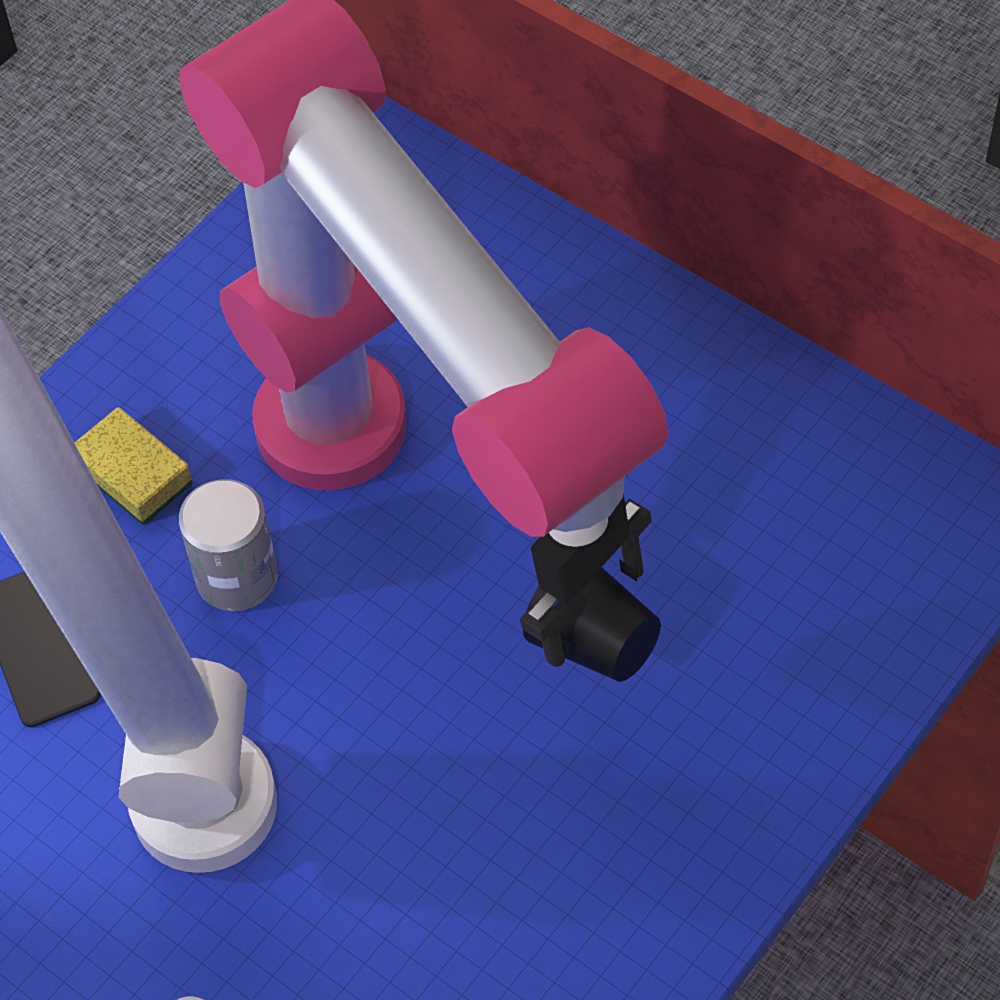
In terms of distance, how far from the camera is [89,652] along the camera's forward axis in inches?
69.47

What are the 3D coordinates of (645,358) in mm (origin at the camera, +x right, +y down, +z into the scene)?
(137, -133, 2296)

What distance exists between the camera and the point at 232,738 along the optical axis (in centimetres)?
193.6

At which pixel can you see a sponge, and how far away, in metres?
(133, 466), 2.213 metres

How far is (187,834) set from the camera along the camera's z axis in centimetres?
201.5

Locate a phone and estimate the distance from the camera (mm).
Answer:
(39, 657), 2139 mm

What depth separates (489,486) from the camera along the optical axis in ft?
5.85

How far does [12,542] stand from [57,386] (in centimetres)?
68.1

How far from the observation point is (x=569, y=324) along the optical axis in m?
2.32

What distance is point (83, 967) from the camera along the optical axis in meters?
1.99

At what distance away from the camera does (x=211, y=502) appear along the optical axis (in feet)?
6.88

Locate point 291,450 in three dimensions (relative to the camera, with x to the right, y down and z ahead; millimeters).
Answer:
(-189, -45, 2213)

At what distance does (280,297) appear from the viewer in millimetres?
2032

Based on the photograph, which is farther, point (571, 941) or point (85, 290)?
point (85, 290)

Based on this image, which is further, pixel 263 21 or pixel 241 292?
pixel 241 292

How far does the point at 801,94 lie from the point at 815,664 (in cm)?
170.8

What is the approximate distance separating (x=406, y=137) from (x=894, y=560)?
67.2cm

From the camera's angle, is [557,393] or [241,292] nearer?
[557,393]

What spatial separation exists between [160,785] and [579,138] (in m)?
0.77
